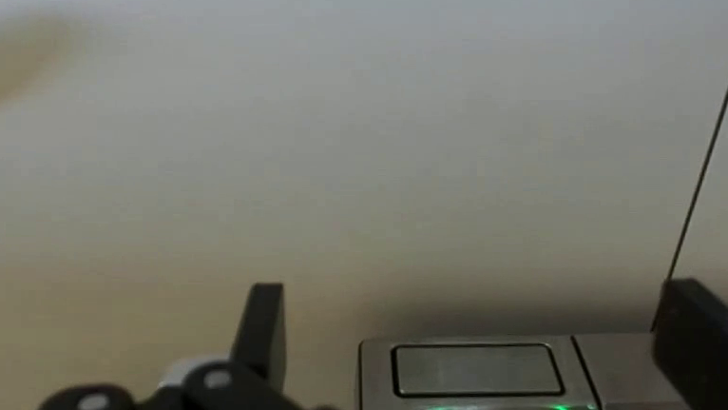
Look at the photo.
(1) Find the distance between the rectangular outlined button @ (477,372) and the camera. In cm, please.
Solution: 27.7 cm
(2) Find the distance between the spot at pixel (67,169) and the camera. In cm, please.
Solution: 27.8 cm
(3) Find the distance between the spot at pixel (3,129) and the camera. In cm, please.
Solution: 26.8 cm
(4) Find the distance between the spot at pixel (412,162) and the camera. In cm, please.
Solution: 27.5 cm
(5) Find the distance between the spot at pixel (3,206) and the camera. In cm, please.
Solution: 28.7 cm
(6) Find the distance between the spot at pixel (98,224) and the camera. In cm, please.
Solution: 29.1 cm
